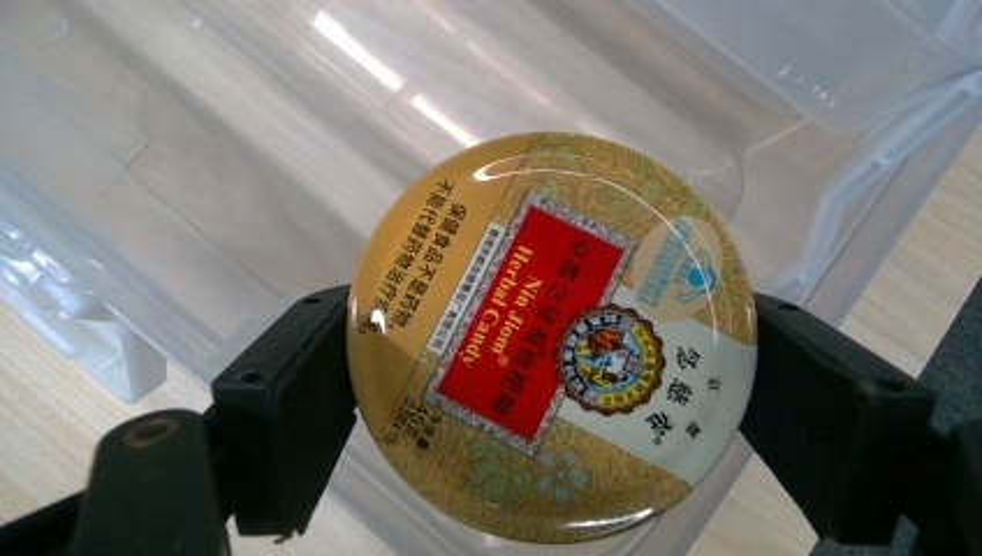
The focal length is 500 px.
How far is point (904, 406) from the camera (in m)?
0.06
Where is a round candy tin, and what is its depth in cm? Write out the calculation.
Position in the image: (554, 325)
Endpoints: (348, 338), (753, 338)
Apparent size = 753 - 348 = 405 px
Real size ≈ 6.7 cm
Distance from the camera = focal length × real size / apparent size = 500 × 6.7 / 405 = 8.3 cm
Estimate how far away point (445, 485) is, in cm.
8.0
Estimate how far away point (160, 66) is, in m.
0.22
